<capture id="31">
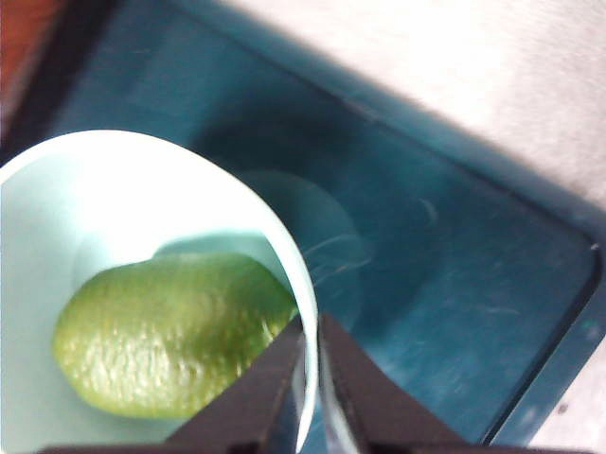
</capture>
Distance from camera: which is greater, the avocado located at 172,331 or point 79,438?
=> point 79,438
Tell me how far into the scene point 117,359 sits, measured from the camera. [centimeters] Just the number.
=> 12.0
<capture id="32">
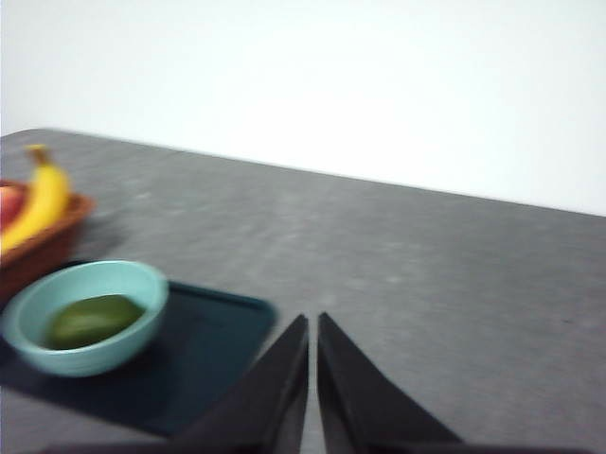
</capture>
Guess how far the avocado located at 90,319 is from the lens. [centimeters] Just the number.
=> 35.4
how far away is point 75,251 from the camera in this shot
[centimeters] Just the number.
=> 53.3
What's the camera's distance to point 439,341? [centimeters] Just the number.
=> 42.5
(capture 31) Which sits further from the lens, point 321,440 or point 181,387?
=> point 321,440
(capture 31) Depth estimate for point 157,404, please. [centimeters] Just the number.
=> 12.0
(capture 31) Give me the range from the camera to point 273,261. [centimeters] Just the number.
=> 14.7
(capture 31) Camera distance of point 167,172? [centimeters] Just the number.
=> 14.0
